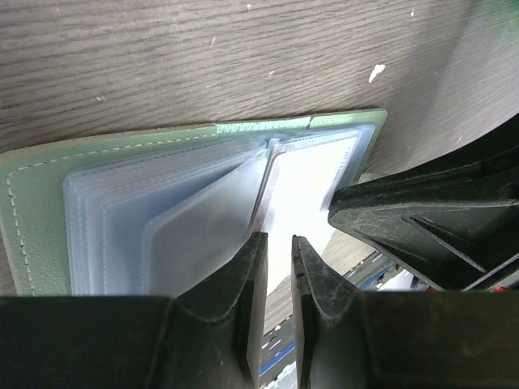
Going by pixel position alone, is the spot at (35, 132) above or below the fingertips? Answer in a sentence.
In the photo, the spot at (35, 132) is above the fingertips.
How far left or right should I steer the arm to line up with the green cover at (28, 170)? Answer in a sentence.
The horizontal offset in the image from the tool tip to the green cover at (28, 170) is 5.7 centimetres to the left.
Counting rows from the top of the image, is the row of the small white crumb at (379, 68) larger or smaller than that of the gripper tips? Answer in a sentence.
The row number is smaller for the small white crumb at (379, 68).
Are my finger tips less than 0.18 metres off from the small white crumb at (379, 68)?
yep
